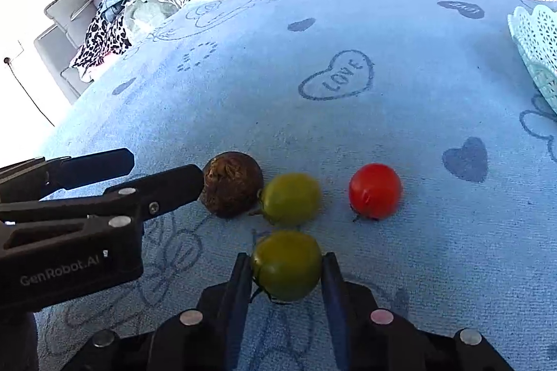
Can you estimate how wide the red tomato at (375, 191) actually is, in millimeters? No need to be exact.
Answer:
28mm.
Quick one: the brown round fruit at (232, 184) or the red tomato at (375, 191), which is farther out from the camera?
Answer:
The brown round fruit.
